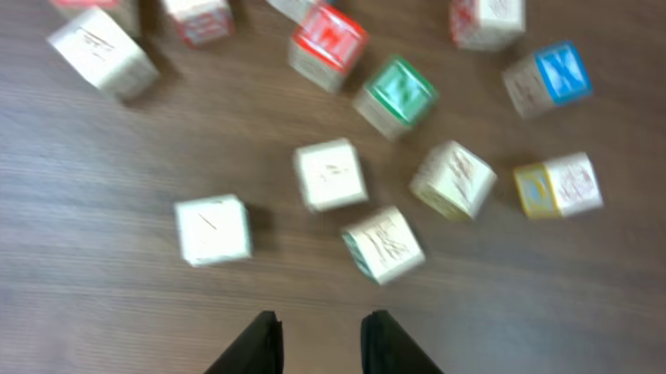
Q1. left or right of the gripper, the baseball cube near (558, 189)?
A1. right

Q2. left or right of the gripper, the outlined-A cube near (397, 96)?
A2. right

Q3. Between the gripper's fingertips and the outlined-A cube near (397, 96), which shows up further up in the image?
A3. the outlined-A cube near (397, 96)

